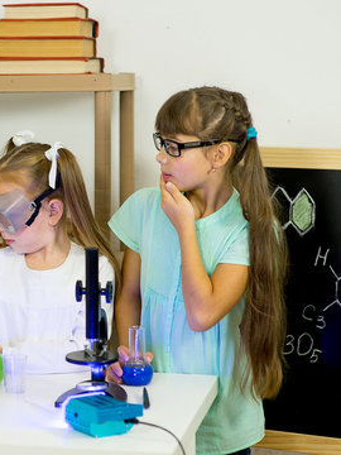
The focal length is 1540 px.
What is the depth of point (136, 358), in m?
2.883
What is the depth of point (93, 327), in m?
2.792
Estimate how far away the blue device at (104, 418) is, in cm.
263.6
